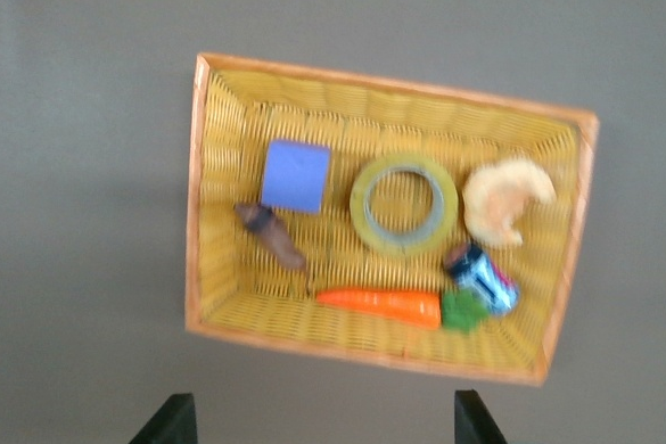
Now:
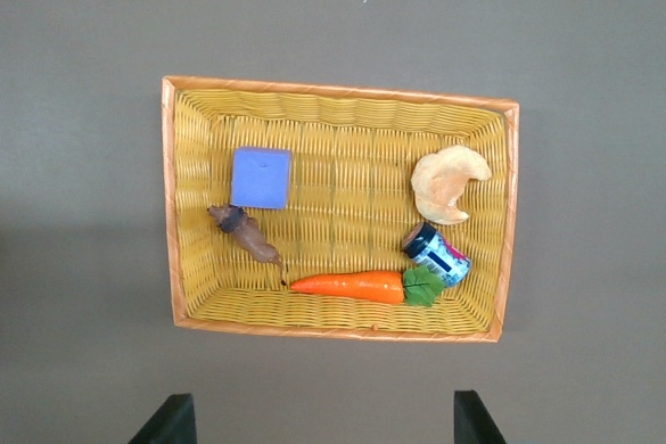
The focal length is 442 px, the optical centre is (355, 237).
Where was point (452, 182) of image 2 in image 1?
[510, 201]
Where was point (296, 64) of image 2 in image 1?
[346, 51]
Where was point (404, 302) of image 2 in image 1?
[440, 328]
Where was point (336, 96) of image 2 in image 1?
[389, 91]
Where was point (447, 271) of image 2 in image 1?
[494, 302]
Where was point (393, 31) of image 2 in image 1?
[459, 22]
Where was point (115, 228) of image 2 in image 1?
[132, 214]
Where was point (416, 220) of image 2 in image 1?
[462, 238]
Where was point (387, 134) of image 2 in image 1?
[440, 139]
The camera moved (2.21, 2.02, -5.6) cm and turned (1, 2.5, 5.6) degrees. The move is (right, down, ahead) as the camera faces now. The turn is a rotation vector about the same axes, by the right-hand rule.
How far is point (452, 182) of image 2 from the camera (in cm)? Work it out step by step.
Match in image 1: (510, 201)
Lens distortion: small
With the camera's turn undone = (510, 201) rotated by (-1, -2.5, -5.6) degrees = (485, 195)
Disparity in x = 485 - 452 = 33 px
Pixels from centre = 485 - 355 = 130 px
Depth = (focal length * move right - pixels from centre * move ahead) / disparity = (442 * 2.21 - 130 * (-5.6)) / 33 = (976.82 - (-728)) / 33 = 1704.82 / 33 = 51.7 cm
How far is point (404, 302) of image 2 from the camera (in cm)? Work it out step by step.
Match in image 1: (440, 328)
Lens distortion: small
With the camera's turn undone = (440, 328) rotated by (-1, -2.5, -5.6) degrees = (429, 328)
Disparity in y = 328 - 302 = 26 px
Pixels from centre = 328 - 237 = 91 px
Depth = (focal length * move down - pixels from centre * move ahead) / disparity = (442 * 2.02 - 91 * (-5.6)) / 26 = (892.84 - (-509.6)) / 26 = 1402.44 / 26 = 53.9 cm
